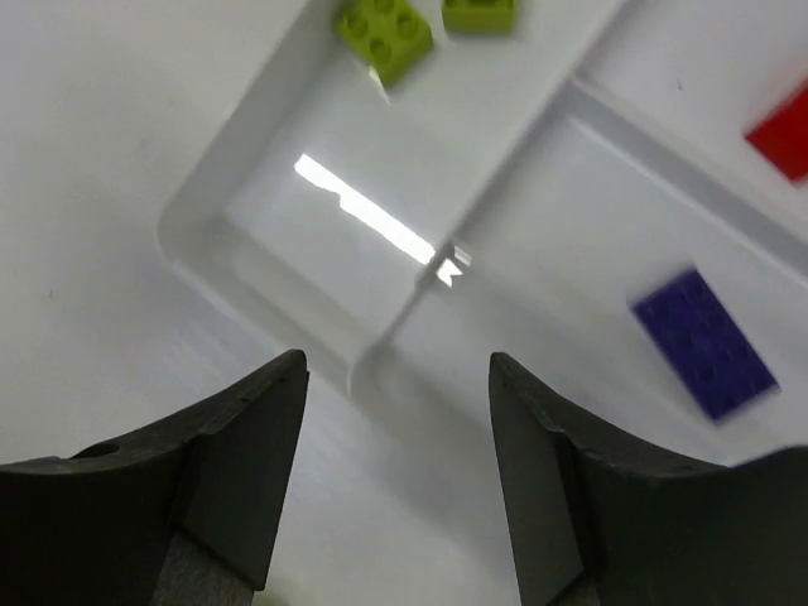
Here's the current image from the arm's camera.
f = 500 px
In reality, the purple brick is 32 millimeters wide.
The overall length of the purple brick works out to 61 millimeters.
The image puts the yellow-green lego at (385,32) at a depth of 216 millimeters.
